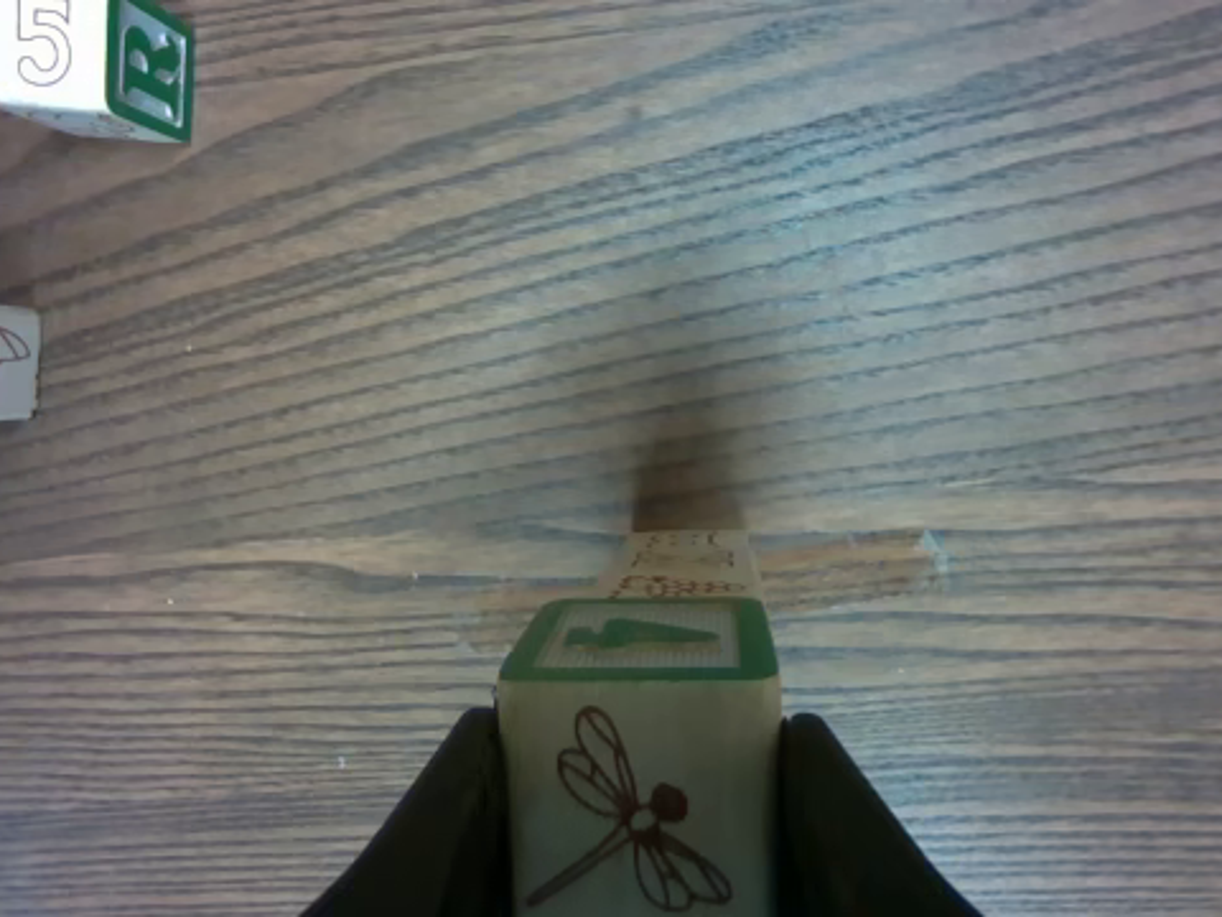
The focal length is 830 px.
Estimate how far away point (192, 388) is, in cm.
22.2
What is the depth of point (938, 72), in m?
0.20
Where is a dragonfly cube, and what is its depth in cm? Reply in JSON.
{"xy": [637, 678], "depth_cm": 8.3}
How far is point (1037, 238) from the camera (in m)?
0.20
